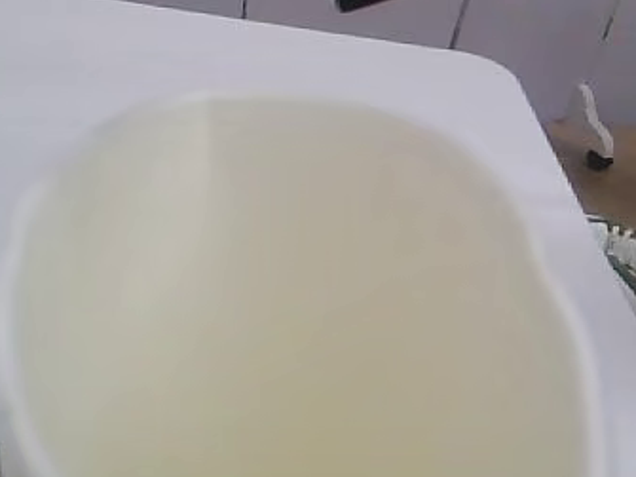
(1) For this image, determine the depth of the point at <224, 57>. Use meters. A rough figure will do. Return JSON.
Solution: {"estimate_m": 0.48}
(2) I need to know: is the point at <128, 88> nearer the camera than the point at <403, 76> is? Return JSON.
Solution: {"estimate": true}
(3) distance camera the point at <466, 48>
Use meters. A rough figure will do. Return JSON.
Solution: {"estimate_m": 1.92}
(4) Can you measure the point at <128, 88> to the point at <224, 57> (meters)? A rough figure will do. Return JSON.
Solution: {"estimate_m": 0.07}
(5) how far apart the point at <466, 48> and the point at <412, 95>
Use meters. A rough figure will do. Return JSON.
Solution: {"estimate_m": 1.50}
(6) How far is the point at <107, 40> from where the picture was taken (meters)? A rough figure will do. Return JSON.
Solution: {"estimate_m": 0.47}
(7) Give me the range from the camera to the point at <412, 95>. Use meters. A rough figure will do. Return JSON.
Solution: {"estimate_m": 0.48}
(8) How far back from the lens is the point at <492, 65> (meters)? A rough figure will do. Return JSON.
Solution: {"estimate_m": 0.53}
